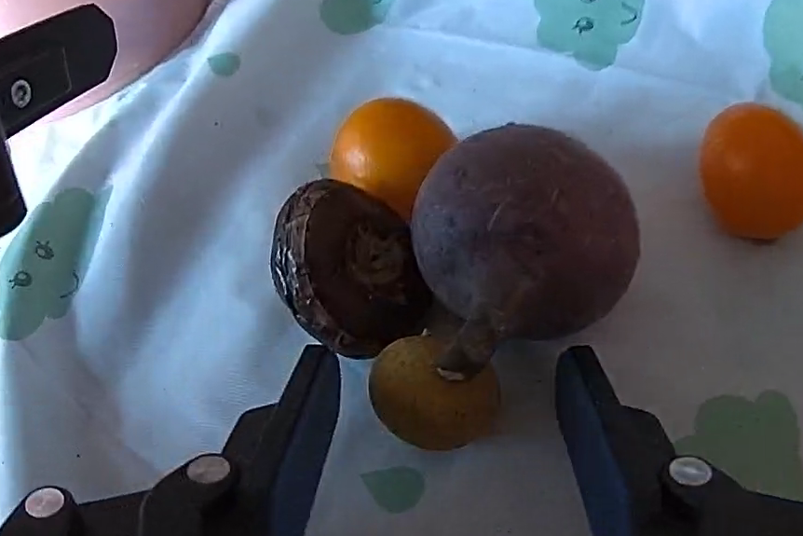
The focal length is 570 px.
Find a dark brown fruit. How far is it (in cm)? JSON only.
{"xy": [349, 266], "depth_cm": 12.6}
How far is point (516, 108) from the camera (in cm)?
19.2
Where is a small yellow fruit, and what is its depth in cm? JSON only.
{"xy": [435, 401], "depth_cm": 10.7}
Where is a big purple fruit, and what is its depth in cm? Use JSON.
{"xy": [526, 233], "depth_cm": 10.7}
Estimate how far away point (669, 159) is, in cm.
16.8
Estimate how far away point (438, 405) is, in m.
0.107
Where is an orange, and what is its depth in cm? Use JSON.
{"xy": [391, 149], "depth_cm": 14.7}
